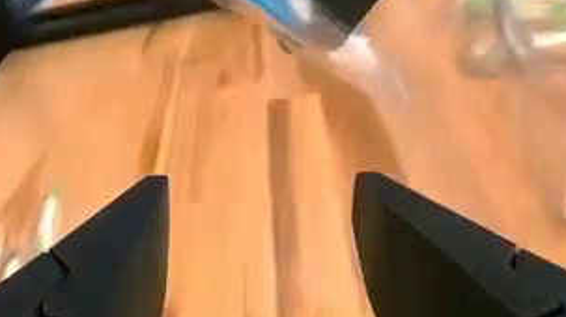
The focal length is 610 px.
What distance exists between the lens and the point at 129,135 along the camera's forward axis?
1.651ft

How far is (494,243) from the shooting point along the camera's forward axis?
81mm

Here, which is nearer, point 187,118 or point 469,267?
point 469,267

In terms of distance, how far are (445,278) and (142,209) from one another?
41 mm

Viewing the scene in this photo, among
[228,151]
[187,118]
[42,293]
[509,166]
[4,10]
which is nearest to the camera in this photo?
[42,293]

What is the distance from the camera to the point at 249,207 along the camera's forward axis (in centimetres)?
40.5

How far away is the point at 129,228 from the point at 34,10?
0.755 metres

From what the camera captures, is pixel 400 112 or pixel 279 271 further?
pixel 400 112

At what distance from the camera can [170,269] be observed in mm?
370

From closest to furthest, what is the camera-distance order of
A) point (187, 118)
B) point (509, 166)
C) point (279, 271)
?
1. point (279, 271)
2. point (509, 166)
3. point (187, 118)

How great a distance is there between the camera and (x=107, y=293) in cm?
6.4

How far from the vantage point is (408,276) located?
87 millimetres

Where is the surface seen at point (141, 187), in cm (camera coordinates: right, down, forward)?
(-2.3, 0.5, 9.6)

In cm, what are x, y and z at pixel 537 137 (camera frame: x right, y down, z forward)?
(16.4, -1.5, 41.5)

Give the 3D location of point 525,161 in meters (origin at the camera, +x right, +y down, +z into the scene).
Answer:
(0.150, 0.000, 0.399)

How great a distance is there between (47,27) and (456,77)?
1.592ft

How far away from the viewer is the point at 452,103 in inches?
18.21

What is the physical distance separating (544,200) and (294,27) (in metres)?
0.260

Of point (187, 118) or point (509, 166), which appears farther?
point (187, 118)

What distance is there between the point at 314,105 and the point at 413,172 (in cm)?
11.6

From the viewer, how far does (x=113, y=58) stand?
0.632 m

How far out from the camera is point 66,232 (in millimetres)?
415

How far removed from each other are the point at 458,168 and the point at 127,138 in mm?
260
